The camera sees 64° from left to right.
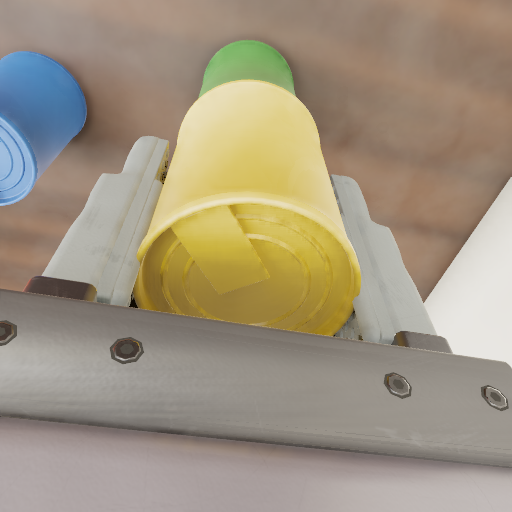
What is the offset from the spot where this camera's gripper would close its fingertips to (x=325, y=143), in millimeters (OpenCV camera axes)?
(51, -51, 123)

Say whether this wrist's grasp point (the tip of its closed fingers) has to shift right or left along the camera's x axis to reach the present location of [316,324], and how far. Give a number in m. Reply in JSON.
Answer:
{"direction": "right", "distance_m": 0.021}

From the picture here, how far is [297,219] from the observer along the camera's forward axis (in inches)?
3.57

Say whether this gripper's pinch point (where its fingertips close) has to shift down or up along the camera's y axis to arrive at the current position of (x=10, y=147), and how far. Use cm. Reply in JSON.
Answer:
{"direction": "up", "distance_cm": 2.8}

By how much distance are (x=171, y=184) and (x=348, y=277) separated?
5.0 centimetres

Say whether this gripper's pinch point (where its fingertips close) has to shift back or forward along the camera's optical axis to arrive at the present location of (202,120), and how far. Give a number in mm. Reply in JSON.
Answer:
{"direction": "back", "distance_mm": 25}

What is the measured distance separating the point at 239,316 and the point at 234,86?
81mm

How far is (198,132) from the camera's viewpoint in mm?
120

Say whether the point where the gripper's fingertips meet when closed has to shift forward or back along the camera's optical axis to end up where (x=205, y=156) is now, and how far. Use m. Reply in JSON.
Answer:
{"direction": "back", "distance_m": 0.048}

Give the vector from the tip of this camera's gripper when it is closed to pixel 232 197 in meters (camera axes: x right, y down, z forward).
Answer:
(-0.001, 0.012, -0.069)

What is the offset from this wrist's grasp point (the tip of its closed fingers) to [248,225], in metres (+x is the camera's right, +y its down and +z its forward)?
(0.003, 0.017, -0.060)

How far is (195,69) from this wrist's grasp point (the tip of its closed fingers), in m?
0.132

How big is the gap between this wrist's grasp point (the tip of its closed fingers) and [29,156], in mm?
114

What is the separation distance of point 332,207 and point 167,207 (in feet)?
0.129

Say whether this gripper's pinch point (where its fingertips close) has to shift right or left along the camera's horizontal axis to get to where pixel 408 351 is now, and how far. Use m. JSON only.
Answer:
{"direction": "right", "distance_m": 0.031}

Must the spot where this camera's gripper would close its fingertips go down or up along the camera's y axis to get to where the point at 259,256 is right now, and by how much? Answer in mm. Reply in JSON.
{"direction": "down", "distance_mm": 24}

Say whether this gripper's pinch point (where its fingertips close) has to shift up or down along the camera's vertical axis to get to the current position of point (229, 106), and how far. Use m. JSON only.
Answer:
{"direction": "up", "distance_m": 0.022}

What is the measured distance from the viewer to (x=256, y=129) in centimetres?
11.2

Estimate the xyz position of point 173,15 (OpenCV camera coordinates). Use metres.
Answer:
(-0.046, -0.133, 0.227)

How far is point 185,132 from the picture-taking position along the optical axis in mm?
133
